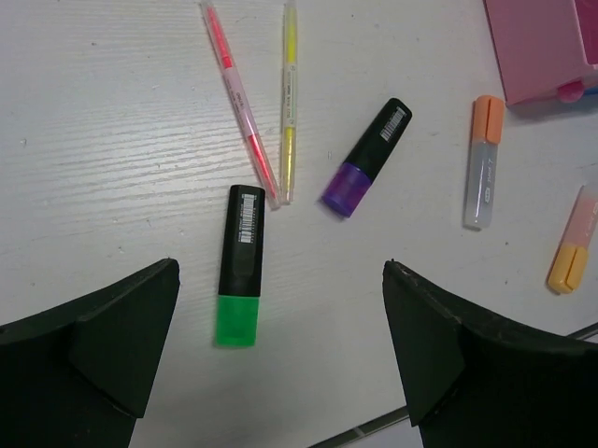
the depth at the grey-orange marker at pixel (483,161) (mm)? 313mm
Estimate depth: the pink stick at pixel (240,103). Measure in mm. 255mm
Out of the purple-capped black marker at pixel (368,156) and the green-capped black marker at pixel (240,265), which one is the farther away? The purple-capped black marker
